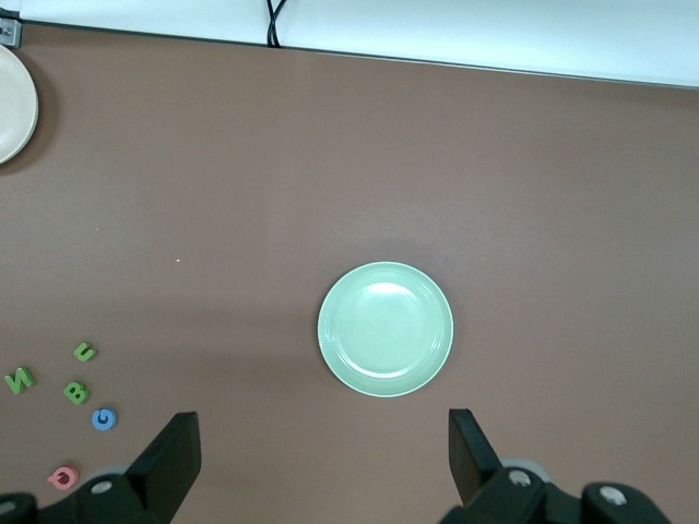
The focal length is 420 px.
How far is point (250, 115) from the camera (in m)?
0.642
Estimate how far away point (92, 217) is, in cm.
63.7
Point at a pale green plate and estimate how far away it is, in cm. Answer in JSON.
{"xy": [384, 321], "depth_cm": 63.6}
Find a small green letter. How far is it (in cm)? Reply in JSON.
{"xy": [76, 392], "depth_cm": 62.6}
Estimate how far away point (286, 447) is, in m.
0.636
